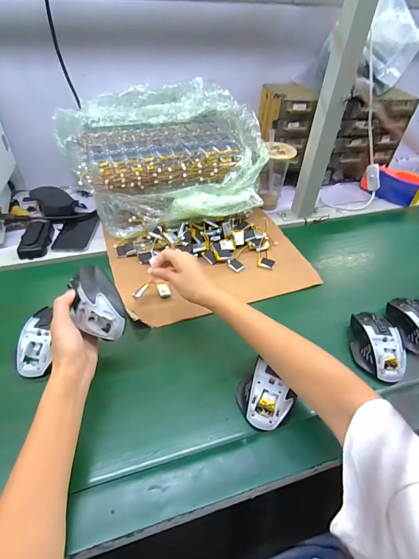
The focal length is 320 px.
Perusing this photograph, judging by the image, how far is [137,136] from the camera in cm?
65.9

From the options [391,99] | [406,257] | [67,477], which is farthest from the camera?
[406,257]

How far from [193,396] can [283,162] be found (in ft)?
1.777

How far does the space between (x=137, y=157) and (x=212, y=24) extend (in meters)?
0.405

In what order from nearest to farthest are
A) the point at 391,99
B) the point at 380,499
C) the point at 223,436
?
1. the point at 380,499
2. the point at 223,436
3. the point at 391,99

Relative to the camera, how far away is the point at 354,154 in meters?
0.862

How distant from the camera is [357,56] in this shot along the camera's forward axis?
53.1 centimetres

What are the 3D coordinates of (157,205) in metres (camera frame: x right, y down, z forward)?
(-0.103, -0.147, 0.626)

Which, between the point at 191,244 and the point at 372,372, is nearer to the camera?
the point at 372,372

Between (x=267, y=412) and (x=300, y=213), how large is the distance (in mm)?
492

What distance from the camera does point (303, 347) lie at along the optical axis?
0.379 meters

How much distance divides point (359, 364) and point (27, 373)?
18.62 inches

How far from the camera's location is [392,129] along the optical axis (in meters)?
0.811

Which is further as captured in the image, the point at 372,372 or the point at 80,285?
the point at 372,372

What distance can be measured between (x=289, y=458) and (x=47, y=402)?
27.7 cm

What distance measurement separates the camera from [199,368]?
44.7cm

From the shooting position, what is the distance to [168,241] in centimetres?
61.4

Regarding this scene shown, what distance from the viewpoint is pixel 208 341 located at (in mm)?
472

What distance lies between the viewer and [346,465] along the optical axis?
316mm

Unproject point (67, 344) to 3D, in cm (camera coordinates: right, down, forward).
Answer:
(-15.7, 7.2, 34.9)

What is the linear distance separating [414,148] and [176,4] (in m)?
0.934

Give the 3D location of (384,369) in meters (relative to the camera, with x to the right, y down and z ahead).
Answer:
(0.252, 0.129, 0.454)

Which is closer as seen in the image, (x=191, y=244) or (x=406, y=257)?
(x=191, y=244)
